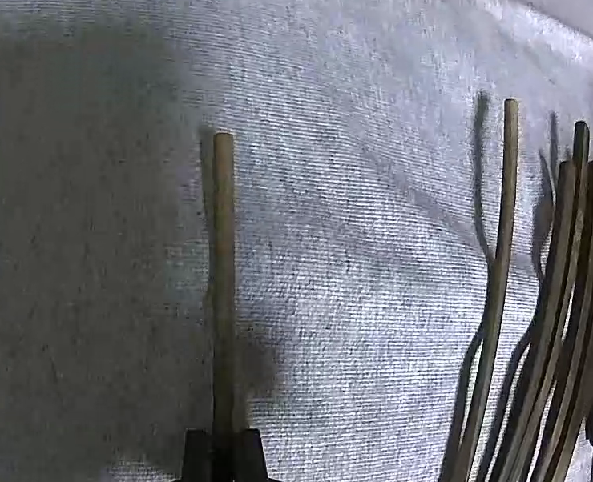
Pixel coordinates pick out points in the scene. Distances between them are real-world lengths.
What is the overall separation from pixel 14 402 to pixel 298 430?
6.2 cm

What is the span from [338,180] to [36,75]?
0.074 metres

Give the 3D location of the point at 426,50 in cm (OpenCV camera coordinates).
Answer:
(4.2, -5.9, 14.2)

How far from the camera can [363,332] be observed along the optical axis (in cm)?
11.5

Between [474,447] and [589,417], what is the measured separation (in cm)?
6.9

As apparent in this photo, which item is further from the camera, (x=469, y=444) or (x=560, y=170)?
(x=560, y=170)

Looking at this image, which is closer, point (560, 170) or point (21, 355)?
point (21, 355)

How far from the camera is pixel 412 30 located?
0.464 ft

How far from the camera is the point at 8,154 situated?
9.0 cm

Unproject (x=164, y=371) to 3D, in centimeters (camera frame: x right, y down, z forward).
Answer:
(-2.7, 2.7, 9.6)

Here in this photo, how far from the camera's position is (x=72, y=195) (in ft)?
0.307

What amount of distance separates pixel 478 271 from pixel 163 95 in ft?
0.309

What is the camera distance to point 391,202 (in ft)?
0.404

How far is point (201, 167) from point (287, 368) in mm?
48

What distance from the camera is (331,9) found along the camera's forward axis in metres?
0.130

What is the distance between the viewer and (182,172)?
10.4 centimetres

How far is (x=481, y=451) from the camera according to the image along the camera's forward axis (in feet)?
0.417

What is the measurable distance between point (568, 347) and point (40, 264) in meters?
0.157

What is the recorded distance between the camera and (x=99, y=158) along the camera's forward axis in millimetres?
97

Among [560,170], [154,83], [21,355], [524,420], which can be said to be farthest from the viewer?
[560,170]

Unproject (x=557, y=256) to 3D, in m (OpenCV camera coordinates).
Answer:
(0.087, 0.002, 0.147)

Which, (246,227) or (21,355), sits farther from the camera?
(246,227)

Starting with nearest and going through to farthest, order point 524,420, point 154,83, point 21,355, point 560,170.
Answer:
1. point 21,355
2. point 154,83
3. point 524,420
4. point 560,170
